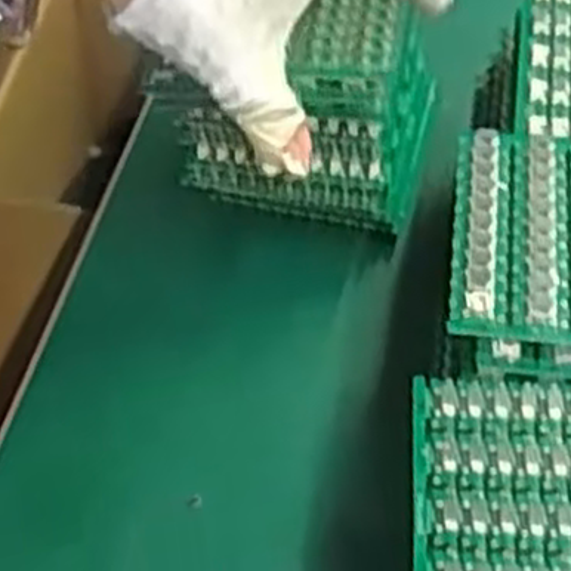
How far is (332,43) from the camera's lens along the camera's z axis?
41.1cm

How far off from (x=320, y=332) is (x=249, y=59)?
0.115 m

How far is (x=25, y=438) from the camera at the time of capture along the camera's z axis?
0.414 m

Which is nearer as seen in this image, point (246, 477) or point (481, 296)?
point (481, 296)

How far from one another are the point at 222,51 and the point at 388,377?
0.455 feet

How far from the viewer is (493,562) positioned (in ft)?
0.979

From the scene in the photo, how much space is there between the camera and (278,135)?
39.7cm

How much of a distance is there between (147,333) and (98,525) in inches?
3.34

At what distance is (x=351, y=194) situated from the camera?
439 millimetres

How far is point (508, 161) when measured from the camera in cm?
37.2

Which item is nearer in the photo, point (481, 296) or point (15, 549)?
point (481, 296)

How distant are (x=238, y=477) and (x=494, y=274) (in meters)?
0.126

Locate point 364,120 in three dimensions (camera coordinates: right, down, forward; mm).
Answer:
(29, -61, 417)

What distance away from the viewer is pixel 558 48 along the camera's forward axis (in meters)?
0.407

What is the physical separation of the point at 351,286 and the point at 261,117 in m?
0.093

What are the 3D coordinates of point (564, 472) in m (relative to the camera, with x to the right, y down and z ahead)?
(0.076, 0.051, 0.313)

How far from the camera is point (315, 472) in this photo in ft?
1.341

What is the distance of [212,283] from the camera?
0.459 meters

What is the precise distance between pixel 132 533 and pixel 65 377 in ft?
0.235

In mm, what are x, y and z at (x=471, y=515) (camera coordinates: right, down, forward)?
(50, 62, 306)
